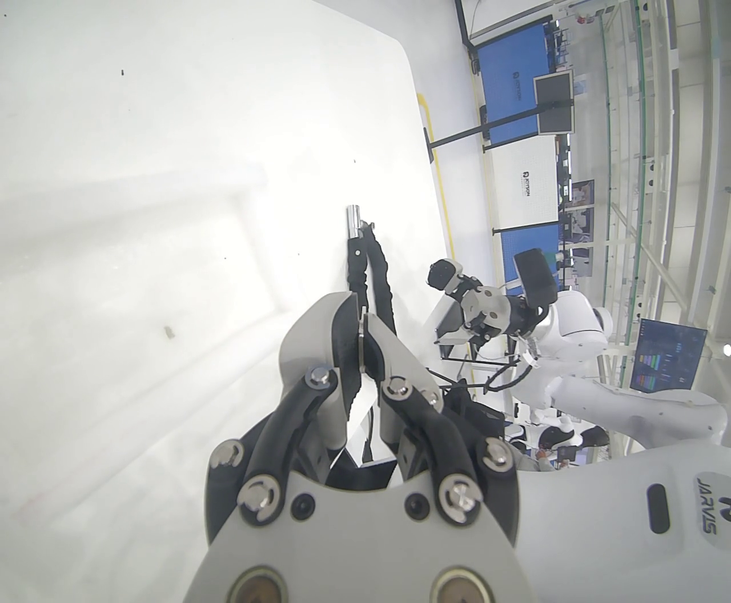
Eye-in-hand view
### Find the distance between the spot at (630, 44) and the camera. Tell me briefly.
Roughly 9.7 ft from the viewpoint.

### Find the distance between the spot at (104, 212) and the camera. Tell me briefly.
Roughly 0.6 ft from the viewpoint.

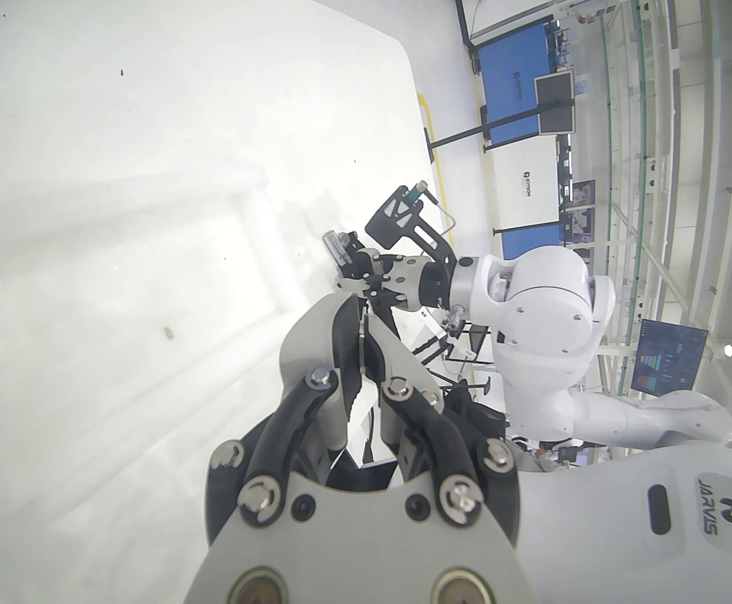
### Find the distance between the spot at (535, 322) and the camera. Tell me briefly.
Roughly 0.8 ft from the viewpoint.

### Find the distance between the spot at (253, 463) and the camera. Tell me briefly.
Roughly 0.2 ft from the viewpoint.

